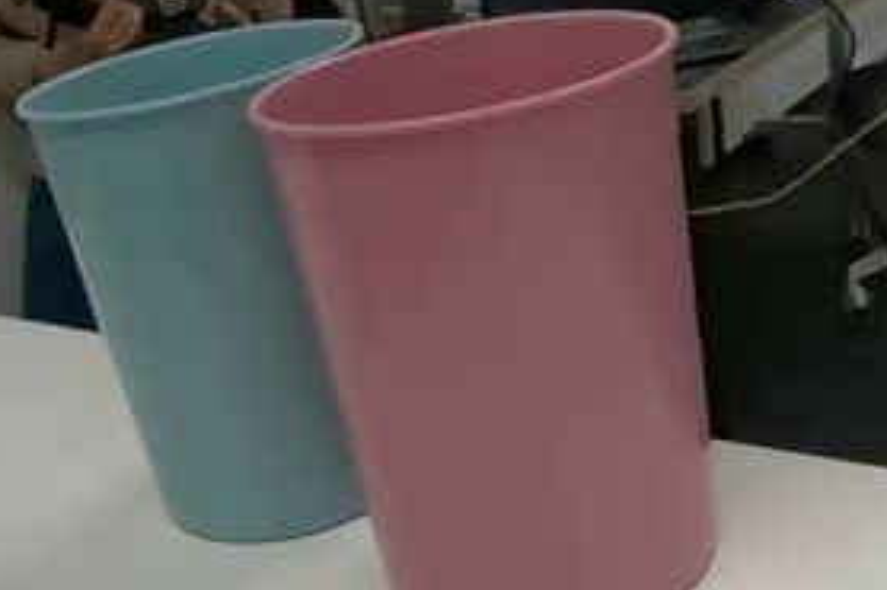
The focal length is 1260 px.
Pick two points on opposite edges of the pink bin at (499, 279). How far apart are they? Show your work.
Real span ≈ 14.0 cm
Opposite edges: (330, 362), (693, 310)
Apparent span = √((693 - 330)² + (362 - 310)²) = 367 px
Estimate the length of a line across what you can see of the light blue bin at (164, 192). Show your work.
Real span ≈ 24.3 cm
Opposite edges: (189, 40), (192, 531)
Apparent span = √((192 - 189)² + (531 - 40)²) = 491 px
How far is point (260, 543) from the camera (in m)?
0.60
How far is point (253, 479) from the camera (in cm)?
59.0
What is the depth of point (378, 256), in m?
0.43
